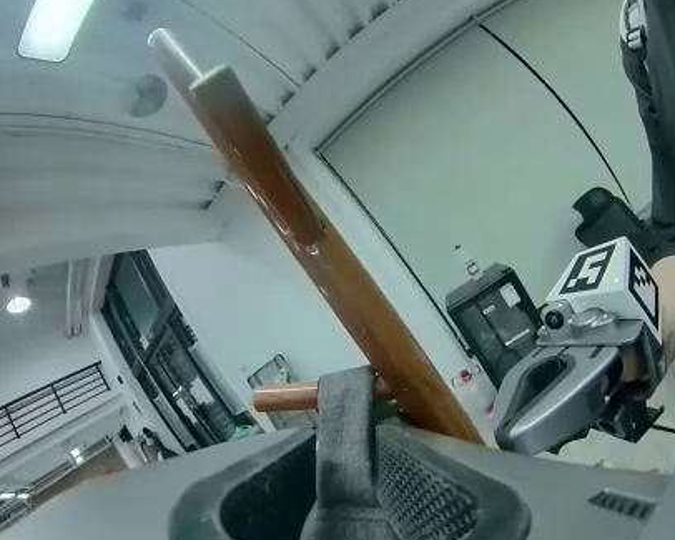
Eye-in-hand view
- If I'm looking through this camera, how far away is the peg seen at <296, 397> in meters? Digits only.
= 0.14
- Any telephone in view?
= no
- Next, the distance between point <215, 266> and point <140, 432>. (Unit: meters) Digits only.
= 4.57
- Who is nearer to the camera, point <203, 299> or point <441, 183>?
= point <441, 183>
